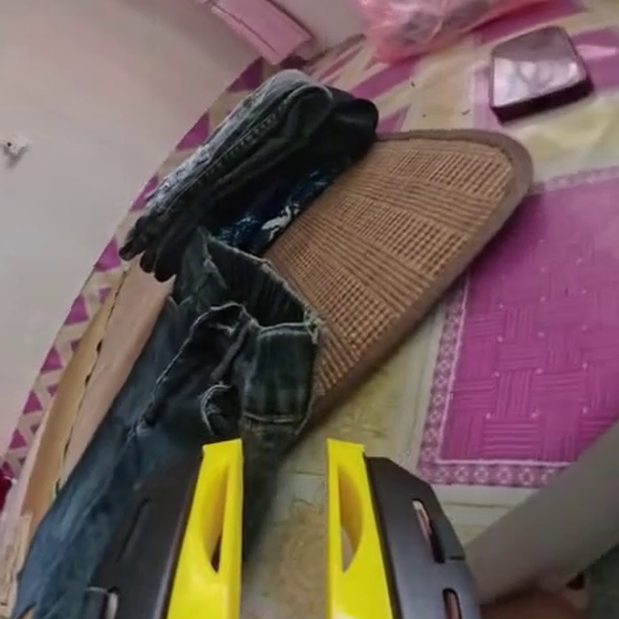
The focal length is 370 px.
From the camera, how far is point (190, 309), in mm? ~523 millimetres
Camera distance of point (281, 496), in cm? ~24.5 centimetres
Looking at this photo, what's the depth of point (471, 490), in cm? ~16.8 centimetres
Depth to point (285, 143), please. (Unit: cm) ~50.4 centimetres
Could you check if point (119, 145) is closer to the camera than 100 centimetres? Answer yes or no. no
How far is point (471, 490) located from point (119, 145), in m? ~2.282 metres
